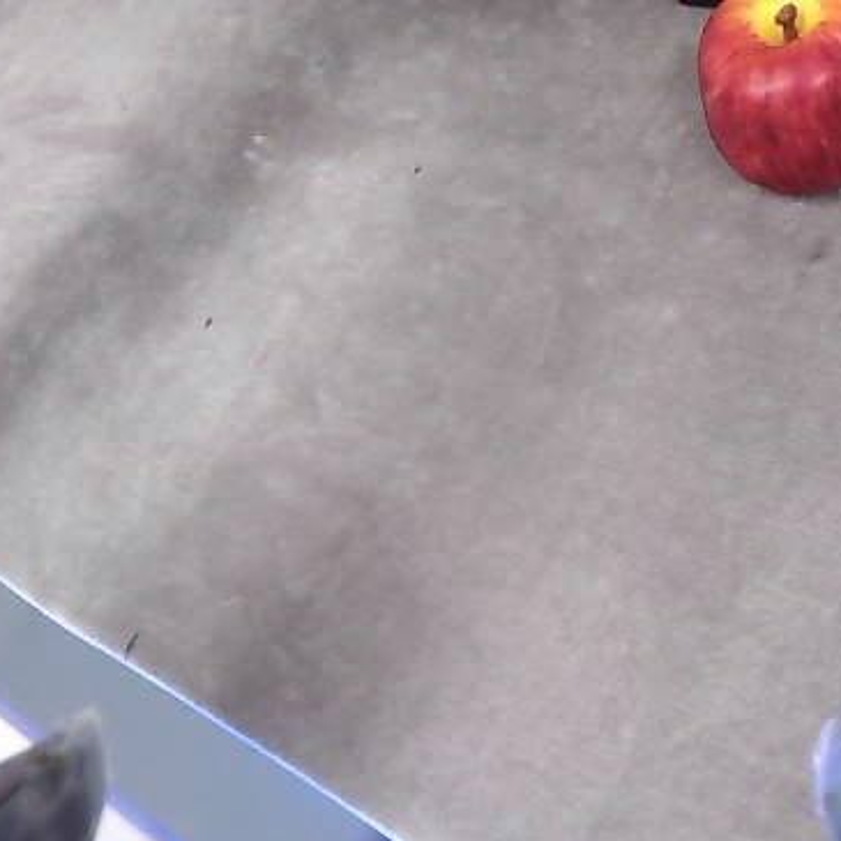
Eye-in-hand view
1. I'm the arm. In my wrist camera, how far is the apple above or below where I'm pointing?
9.2 centimetres up.
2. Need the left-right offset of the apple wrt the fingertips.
10.7 centimetres right.
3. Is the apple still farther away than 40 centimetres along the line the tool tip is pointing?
No.
